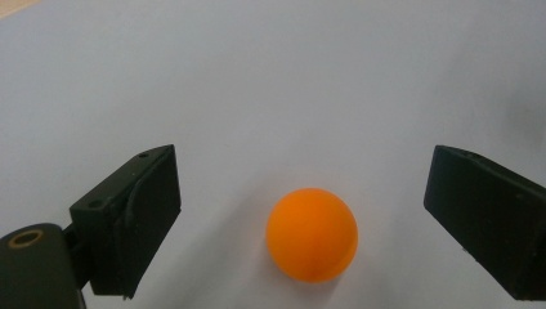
Out of the spot at (76, 111) and the small round orange ball at (312, 234), which one is the farther away?
=> the spot at (76, 111)
distance from camera to the spot at (531, 200)?
=> approx. 0.065 m
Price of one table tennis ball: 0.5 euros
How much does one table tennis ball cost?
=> 0.5 euros
Please give distance of the spot at (227, 120) from the small round orange ball at (312, 234).
=> approx. 0.091 m
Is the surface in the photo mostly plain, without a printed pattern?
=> Yes, it's plain
For the spot at (236, 213) and the spot at (532, 205), which is farther from the camera?
=> the spot at (236, 213)
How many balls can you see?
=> One
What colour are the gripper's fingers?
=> Black
